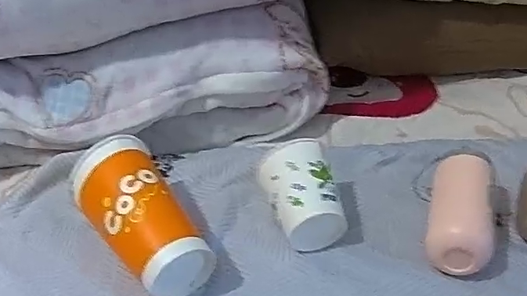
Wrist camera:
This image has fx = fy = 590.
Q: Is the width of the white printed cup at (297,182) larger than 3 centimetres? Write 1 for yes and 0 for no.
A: 1
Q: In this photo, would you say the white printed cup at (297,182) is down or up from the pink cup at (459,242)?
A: Up
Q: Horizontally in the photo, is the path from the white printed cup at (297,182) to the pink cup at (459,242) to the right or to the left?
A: Right
